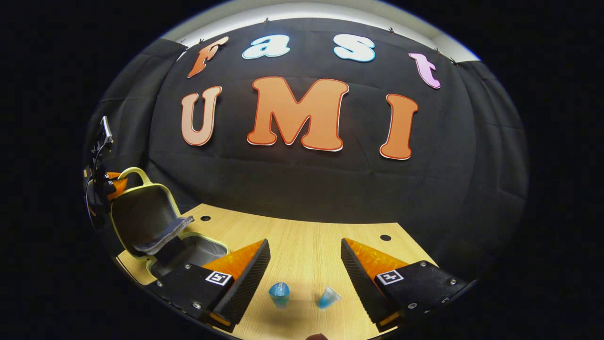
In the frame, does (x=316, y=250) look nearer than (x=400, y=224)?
Yes

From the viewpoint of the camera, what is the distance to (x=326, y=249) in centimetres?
48.8

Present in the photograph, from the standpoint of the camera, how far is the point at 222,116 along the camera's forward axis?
517 millimetres

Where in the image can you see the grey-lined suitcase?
(141, 215)

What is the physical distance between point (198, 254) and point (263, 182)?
411mm

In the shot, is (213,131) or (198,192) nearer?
(213,131)

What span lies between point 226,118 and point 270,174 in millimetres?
322

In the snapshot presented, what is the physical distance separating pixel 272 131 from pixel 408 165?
569 millimetres

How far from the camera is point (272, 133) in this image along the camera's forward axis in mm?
524

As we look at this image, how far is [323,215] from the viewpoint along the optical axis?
25.15 inches

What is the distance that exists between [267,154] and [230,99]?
31.6 centimetres

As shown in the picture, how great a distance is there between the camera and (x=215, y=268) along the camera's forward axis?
0.078 m

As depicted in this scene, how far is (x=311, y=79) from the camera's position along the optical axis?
0.451 m

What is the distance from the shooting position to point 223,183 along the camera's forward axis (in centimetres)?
61.9

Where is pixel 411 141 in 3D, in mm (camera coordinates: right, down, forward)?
(433, -151, 482)

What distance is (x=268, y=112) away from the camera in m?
0.500

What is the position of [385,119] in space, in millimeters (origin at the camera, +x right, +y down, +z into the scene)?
(303, -231, 469)

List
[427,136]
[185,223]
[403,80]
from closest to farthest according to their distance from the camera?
[185,223]
[403,80]
[427,136]
